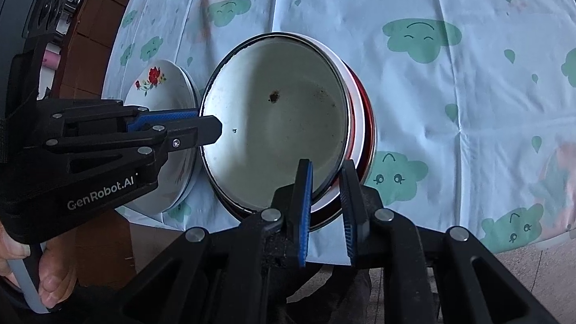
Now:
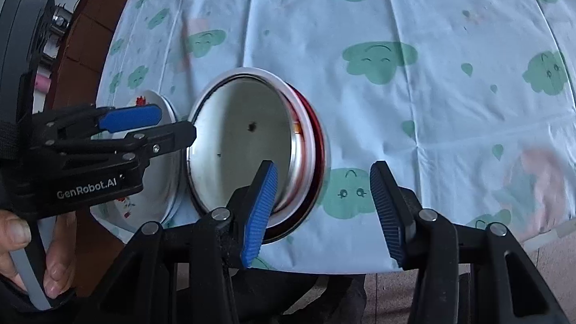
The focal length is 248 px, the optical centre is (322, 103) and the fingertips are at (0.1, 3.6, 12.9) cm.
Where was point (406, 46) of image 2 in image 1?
[450, 26]
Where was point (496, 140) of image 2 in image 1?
[536, 131]
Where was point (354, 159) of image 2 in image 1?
[393, 142]
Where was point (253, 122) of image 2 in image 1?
[275, 91]
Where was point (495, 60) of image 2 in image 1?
[536, 49]
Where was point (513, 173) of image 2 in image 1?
[549, 167]
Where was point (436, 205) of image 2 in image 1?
[474, 195]
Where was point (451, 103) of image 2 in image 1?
[494, 88]
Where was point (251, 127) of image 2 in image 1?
[272, 97]
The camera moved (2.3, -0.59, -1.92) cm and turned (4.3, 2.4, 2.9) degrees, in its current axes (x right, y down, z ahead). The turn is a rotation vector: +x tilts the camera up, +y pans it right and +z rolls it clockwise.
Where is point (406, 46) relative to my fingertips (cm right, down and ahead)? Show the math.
In image 1: (450, 26)
Lens distortion: too large to triangulate
Estimated depth ≈ 22.1 cm
Right of the camera ≈ 8.0 cm
Down from the camera ≈ -5.4 cm
Offset = (right, down, depth) - fingertips = (8.0, -5.4, 22.1) - (0.1, 3.6, 12.9) = (7.9, -9.0, 9.2) cm
Would closing now pinch that exact spot? no
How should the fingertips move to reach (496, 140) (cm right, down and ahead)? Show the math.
In image 1: (536, 131)
Lens distortion: too large to triangulate
Estimated depth ≈ 17.2 cm
Right of the camera ≈ 15.0 cm
Down from the camera ≈ 3.2 cm
Offset = (right, down, depth) - fingertips = (15.0, 3.2, 17.2) - (0.1, 3.6, 12.9) = (14.9, -0.4, 4.3) cm
Would closing now pinch that exact spot? no
